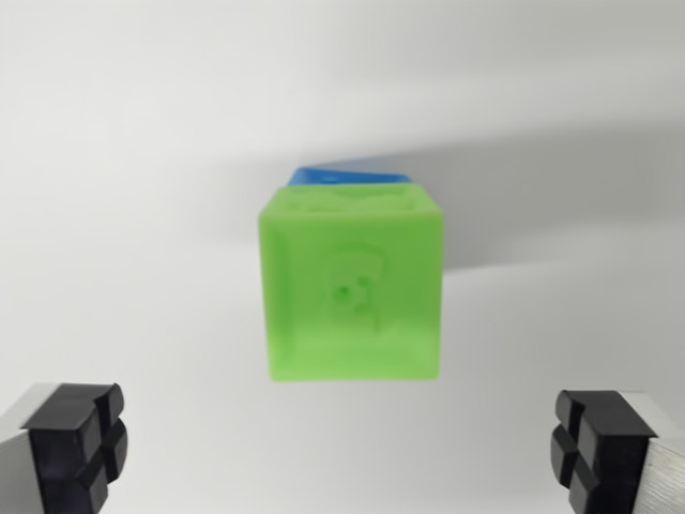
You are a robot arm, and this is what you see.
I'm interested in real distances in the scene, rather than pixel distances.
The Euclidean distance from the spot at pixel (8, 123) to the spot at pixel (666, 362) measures 34 centimetres.
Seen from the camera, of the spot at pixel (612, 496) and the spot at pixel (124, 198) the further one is the spot at pixel (124, 198).
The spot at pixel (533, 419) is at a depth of 30 centimetres.
